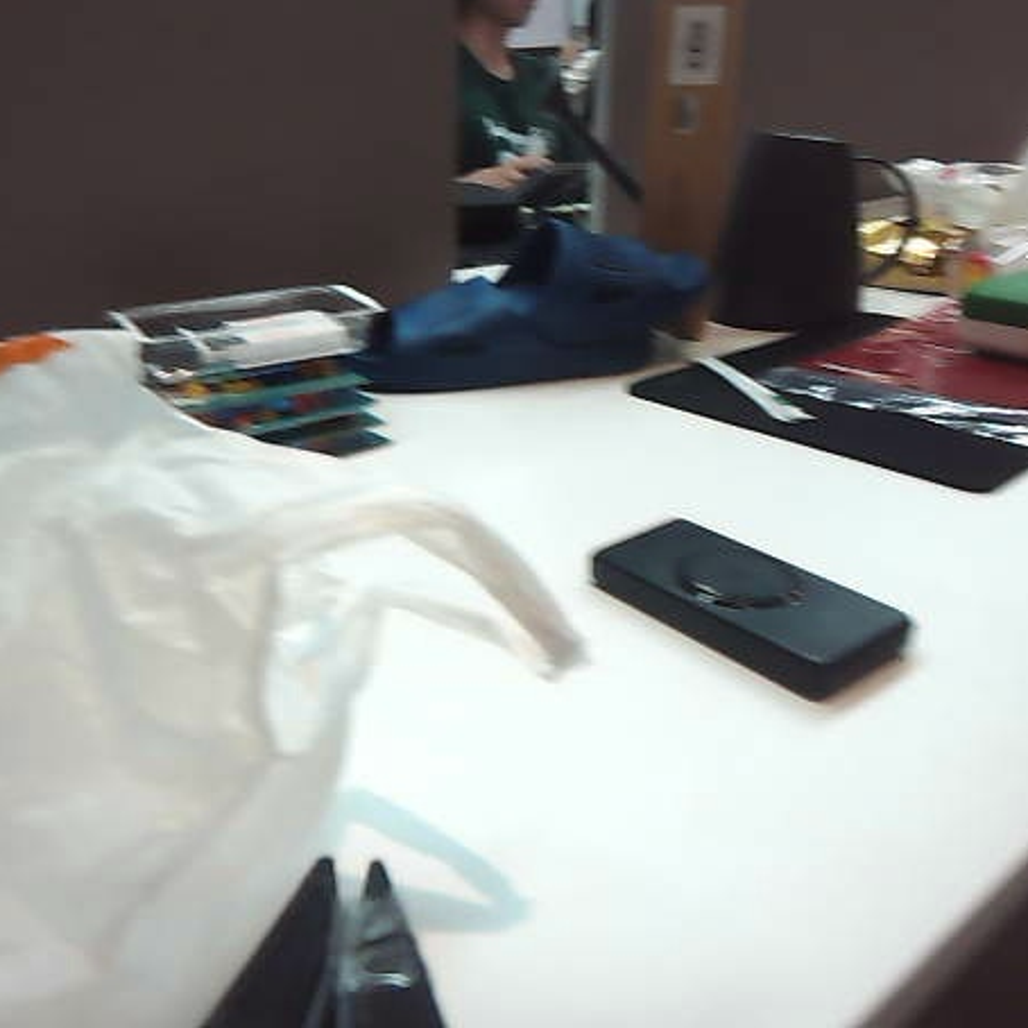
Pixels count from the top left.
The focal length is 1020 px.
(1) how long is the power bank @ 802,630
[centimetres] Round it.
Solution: 14 cm
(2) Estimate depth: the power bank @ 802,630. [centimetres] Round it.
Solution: 44 cm
